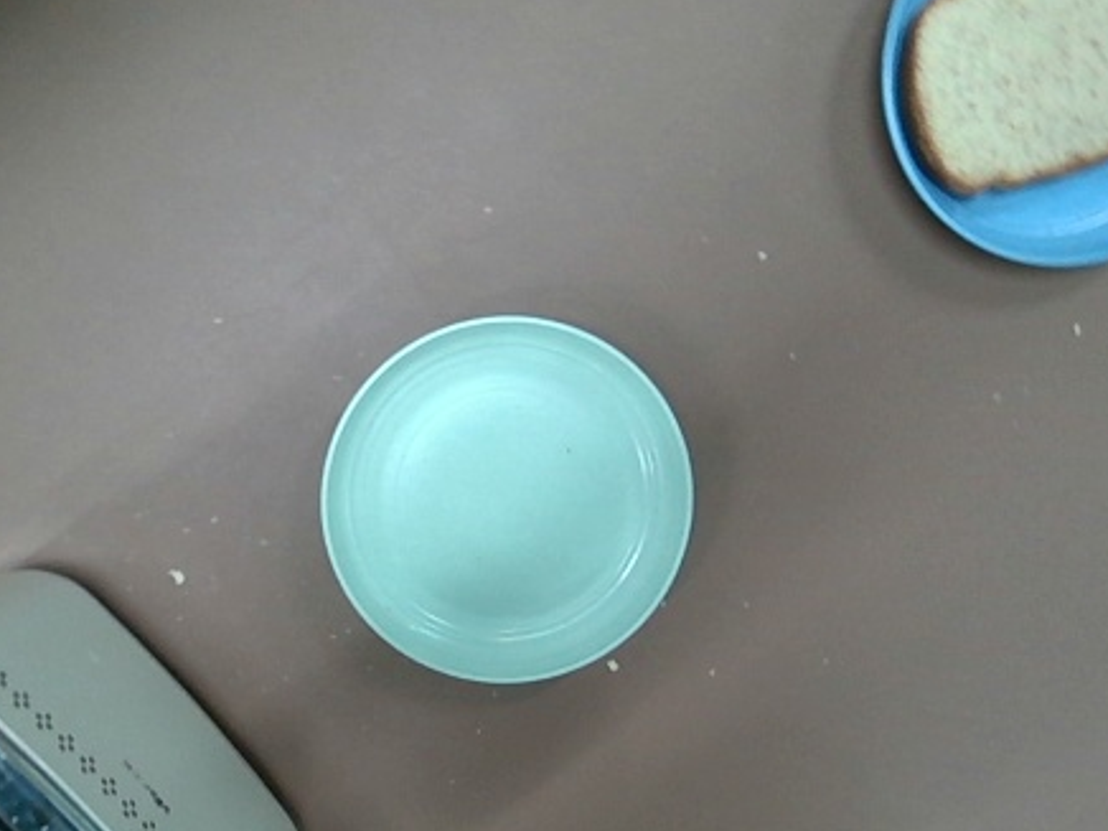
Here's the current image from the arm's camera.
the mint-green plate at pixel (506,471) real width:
19.9 cm
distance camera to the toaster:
39.1 cm
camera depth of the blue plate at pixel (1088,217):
51.0 cm
